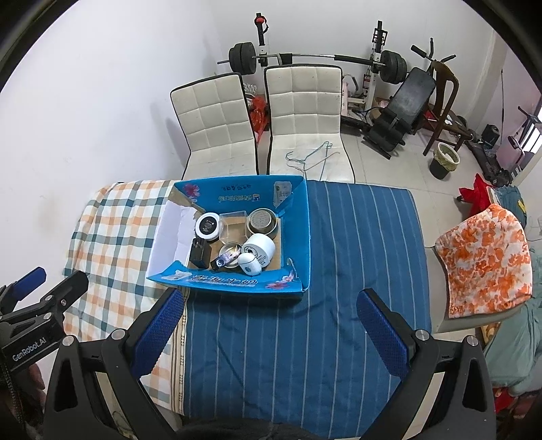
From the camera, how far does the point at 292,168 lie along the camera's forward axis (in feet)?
3.209

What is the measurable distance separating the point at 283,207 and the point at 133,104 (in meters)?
0.946

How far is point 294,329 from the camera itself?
408mm

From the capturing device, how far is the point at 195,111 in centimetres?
93.7

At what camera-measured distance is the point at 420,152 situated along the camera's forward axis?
1.497 metres

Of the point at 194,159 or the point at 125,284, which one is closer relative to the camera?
the point at 125,284

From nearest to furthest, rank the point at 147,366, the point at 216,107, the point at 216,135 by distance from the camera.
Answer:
1. the point at 147,366
2. the point at 216,107
3. the point at 216,135

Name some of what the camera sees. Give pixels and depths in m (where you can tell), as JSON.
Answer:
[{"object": "white cylinder", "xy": [259, 250], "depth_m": 0.425}, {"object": "clear plastic box", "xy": [233, 223]}, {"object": "steel perforated cup", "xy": [261, 221], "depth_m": 0.458}, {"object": "blue cardboard box", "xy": [303, 229], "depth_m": 0.402}, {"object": "blue striped cloth", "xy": [339, 321], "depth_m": 0.403}, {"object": "orange-patterned cushion", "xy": [484, 264]}]

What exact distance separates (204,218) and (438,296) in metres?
0.928

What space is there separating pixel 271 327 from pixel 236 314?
82 mm

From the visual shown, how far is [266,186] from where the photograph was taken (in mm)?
468

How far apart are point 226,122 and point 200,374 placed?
1.120 metres

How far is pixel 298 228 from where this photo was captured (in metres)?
0.426

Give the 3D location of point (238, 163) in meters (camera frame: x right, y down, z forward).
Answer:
(-0.157, -0.349, 1.048)

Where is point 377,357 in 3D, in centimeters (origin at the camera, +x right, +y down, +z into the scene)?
(24.0, 28.2, 35.2)

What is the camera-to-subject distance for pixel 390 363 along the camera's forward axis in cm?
6.8

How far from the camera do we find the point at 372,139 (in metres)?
1.471

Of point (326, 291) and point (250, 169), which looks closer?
point (326, 291)
